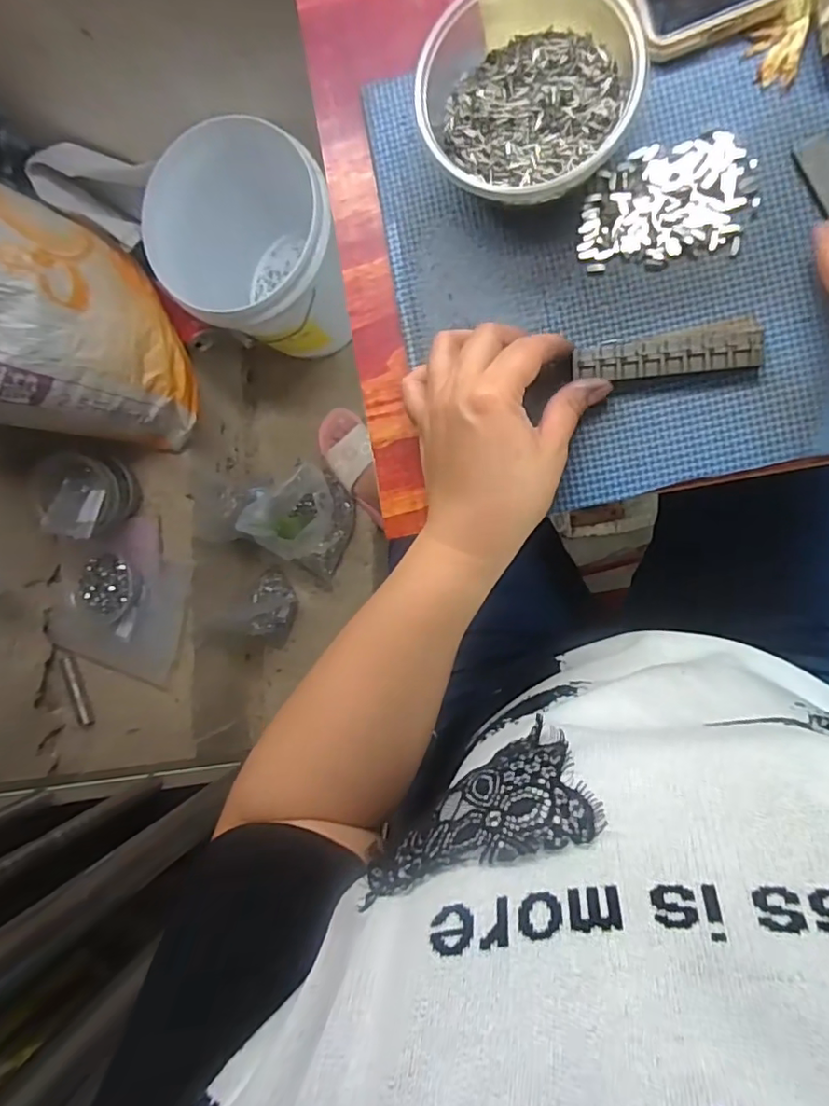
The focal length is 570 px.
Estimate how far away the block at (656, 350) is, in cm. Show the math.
Edges: (572, 361), (764, 342)
Actual span ≈ 10.6 cm
Span in the image = √((764 − 572)² + (361 − 342)²) = 193 px
Depth = focal length × actual span / span in the image = 570 × 10.6 / 193 = 31.3 cm
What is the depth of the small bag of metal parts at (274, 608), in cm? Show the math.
Edges: (283, 573), (260, 640)
Actual span ≈ 12.6 cm
Span in the image = √((283 − 260)² + (640 − 573)²) = 71 px
Depth = focal length × actual span / span in the image = 570 × 12.6 / 71 = 101.2 cm
